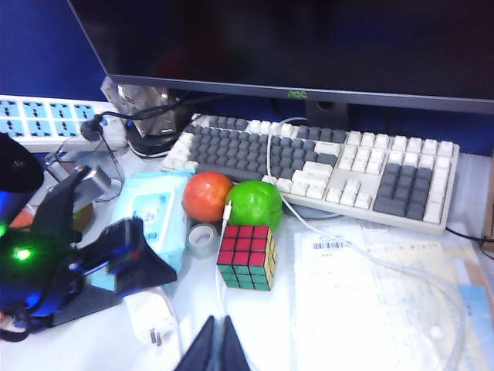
> Which is positioned closer to the gripper's fingertips, the green apple or the keyboard at x=381, y=178?
green apple
> The tape roll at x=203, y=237 or the monitor: which is closer to the fingertips of the gripper?
monitor
